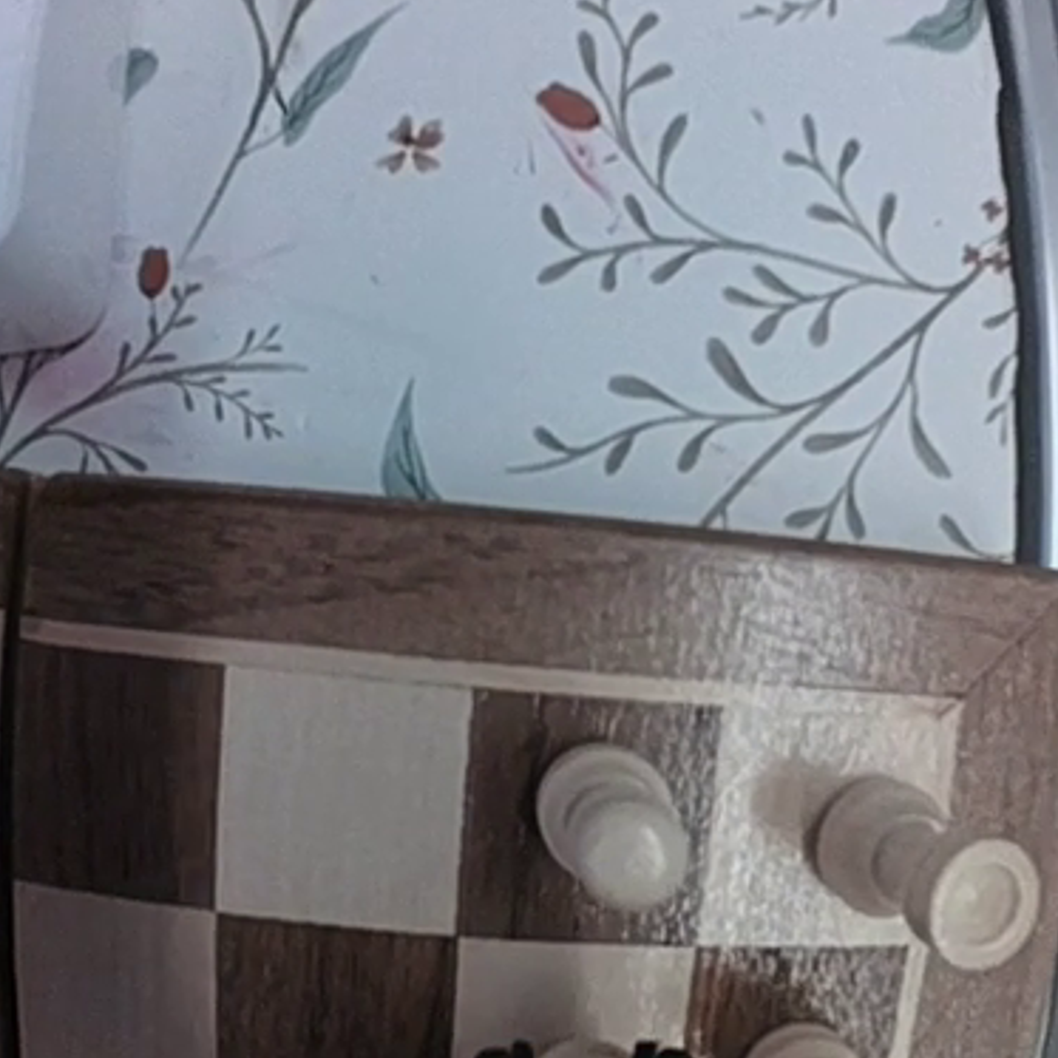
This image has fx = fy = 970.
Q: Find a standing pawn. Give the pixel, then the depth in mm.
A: x=611, y=821, 103 mm
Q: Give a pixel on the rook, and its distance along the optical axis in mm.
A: x=928, y=869, 89 mm
